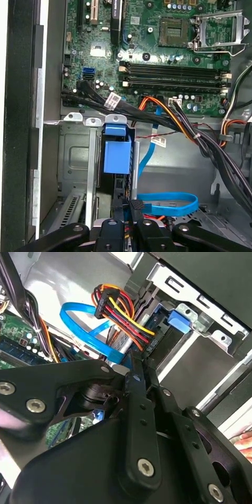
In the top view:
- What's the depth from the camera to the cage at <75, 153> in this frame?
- 31.8 centimeters
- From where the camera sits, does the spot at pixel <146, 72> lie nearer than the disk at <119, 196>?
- nope
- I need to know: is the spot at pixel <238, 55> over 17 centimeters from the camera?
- yep
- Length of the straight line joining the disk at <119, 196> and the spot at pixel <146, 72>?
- 19.1 centimeters
